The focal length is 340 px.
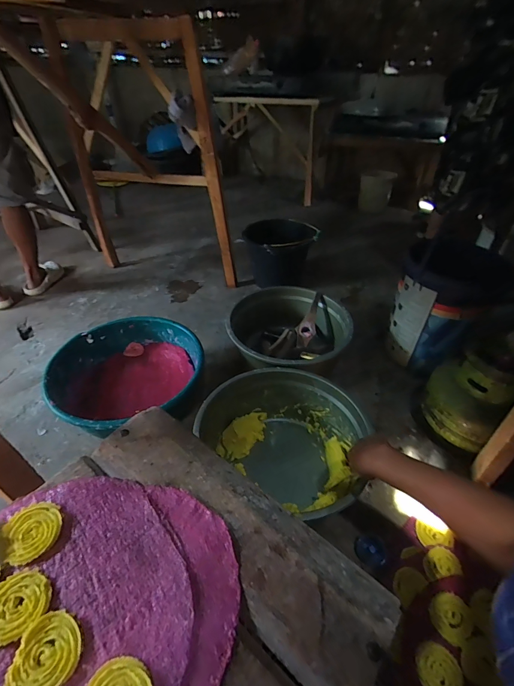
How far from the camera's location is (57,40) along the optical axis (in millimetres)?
1201

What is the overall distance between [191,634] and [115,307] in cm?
128.7

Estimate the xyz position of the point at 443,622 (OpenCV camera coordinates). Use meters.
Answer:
(0.347, 0.519, 0.626)

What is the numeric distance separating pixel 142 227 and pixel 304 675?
228.2cm

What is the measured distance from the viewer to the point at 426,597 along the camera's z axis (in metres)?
0.653

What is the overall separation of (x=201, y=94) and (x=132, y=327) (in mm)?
797

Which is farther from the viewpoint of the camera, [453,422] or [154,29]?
[154,29]

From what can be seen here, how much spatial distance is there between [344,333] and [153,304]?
844mm

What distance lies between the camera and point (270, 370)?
0.961 metres

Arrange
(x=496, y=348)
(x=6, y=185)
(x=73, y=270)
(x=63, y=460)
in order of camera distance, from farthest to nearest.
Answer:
(x=73, y=270) → (x=6, y=185) → (x=63, y=460) → (x=496, y=348)

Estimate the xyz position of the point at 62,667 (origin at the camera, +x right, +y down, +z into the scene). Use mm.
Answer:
(-213, 354, 368)

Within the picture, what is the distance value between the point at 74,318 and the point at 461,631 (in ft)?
4.984

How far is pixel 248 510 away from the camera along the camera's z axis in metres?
0.500

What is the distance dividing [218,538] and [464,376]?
2.295 feet

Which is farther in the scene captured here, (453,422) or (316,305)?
(316,305)

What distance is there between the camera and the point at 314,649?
1.246ft

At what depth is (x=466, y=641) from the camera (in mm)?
606

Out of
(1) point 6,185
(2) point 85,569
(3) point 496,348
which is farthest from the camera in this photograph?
(1) point 6,185

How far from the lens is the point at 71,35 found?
1.139m

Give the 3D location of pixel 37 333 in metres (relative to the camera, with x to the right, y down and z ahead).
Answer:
(-0.870, -0.039, 1.334)

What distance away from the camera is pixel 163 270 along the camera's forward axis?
176.7cm

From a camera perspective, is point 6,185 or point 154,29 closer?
point 154,29

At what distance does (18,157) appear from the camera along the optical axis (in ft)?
4.066
